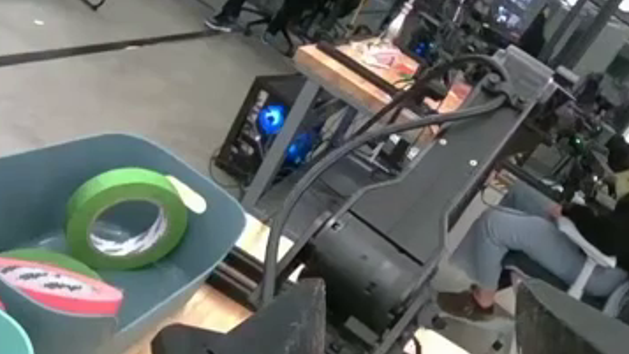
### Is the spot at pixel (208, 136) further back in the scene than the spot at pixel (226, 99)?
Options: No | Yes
No

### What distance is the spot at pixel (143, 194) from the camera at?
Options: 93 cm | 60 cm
60 cm

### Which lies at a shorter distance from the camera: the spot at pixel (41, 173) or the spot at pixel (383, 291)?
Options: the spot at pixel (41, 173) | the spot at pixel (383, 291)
the spot at pixel (383, 291)

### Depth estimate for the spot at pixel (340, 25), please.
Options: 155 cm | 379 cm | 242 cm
379 cm

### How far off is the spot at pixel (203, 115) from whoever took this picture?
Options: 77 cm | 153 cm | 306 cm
306 cm

